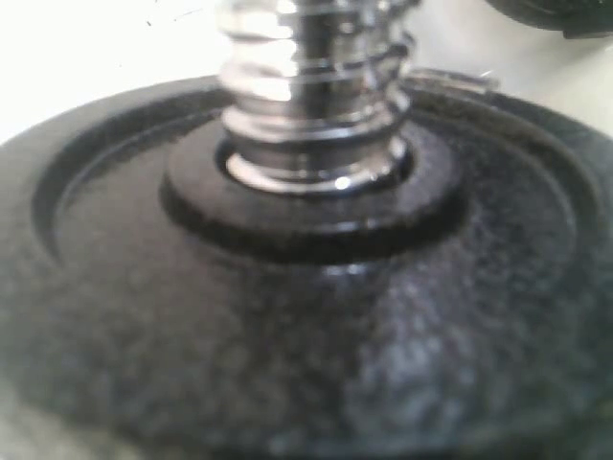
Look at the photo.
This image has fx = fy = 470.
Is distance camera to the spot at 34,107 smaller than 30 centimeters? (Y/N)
Y

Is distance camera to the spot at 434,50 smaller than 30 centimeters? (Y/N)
Y

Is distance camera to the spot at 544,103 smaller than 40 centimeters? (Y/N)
Y

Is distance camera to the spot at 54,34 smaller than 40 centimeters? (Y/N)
Y

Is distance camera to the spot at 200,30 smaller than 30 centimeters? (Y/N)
Y

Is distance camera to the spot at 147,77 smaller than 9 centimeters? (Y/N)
N

